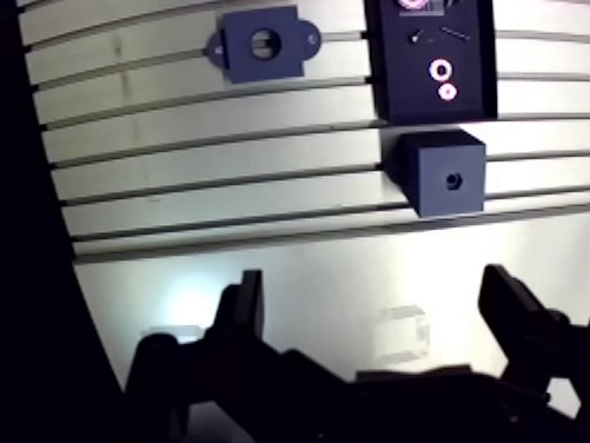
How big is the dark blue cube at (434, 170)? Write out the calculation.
True span ~ 8.9 cm
Edges: (433, 132), (437, 216)
Apparent span = sqrt((437 - 433)**2 + (216 - 132)**2) = 84 px
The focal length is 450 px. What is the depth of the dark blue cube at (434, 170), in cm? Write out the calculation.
Depth = focal length * true span / apparent span = 450 * 8.9 / 84 = 47.7 cm
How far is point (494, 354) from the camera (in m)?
0.616
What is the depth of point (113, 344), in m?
0.592
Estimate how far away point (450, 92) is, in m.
0.464
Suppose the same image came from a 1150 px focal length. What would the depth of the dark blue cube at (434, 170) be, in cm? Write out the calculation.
Depth = focal length * true span / apparent span = 1150 * 8.9 / 84 = 121.8 cm
